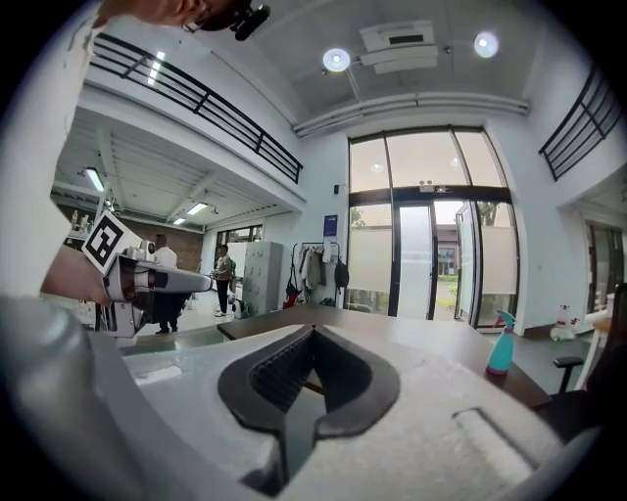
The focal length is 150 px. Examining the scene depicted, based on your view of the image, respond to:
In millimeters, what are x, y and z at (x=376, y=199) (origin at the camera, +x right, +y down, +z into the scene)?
(1203, -1087, 2743)

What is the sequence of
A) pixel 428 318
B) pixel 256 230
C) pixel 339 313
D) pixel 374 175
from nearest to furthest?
pixel 339 313 → pixel 428 318 → pixel 374 175 → pixel 256 230

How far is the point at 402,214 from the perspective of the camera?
253.8 cm

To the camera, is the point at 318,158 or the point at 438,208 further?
the point at 318,158

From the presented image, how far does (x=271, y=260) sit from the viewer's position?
3.149 metres

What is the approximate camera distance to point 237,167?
180.7 centimetres

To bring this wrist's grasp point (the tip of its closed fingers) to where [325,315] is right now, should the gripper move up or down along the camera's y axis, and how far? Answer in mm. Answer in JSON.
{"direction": "down", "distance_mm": 335}

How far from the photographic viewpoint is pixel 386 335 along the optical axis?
61.0cm

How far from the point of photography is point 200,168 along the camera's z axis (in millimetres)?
1939

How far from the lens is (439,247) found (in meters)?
2.284

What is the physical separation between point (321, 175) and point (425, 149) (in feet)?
7.767

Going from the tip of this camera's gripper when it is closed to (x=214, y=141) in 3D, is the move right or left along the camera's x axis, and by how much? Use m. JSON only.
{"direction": "left", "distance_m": 1.313}

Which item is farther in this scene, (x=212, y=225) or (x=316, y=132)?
(x=212, y=225)

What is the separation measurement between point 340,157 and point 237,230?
13.216ft

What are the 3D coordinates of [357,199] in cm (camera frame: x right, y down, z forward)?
(85.2, -113.8, 293.7)

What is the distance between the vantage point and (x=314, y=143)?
334.1 centimetres

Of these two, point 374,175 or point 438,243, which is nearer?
point 438,243

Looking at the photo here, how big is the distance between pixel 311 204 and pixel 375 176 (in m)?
1.521

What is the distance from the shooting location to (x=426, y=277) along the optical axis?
224.3 centimetres

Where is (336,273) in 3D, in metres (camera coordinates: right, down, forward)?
(0.338, 0.330, 2.440)

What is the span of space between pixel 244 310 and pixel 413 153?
16.324 feet

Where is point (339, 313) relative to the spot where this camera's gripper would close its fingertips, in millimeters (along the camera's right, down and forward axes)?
(161, 344, 833)

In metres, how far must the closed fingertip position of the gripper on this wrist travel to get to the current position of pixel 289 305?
2.864

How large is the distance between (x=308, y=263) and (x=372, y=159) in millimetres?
2714

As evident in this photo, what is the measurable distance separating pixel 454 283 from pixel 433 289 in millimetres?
613

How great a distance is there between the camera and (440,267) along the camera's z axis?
226.7 cm

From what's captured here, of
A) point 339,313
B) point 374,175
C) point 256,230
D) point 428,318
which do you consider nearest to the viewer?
point 339,313
